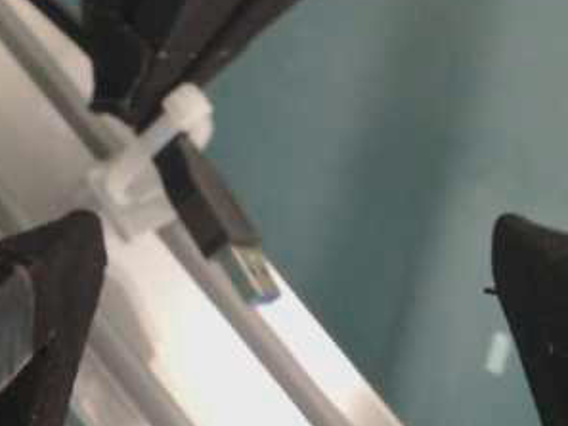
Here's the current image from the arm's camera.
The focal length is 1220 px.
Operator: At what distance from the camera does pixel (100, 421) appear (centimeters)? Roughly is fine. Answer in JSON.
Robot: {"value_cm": 26}
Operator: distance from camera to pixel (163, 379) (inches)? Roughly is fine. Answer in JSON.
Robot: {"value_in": 10}
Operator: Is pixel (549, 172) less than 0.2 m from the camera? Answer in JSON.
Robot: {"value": false}
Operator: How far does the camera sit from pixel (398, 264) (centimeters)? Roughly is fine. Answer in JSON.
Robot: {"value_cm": 33}
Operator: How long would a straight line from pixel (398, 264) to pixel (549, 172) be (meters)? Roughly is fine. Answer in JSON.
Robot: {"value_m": 0.06}
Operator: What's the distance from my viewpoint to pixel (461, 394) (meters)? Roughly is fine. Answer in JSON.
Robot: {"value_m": 0.32}
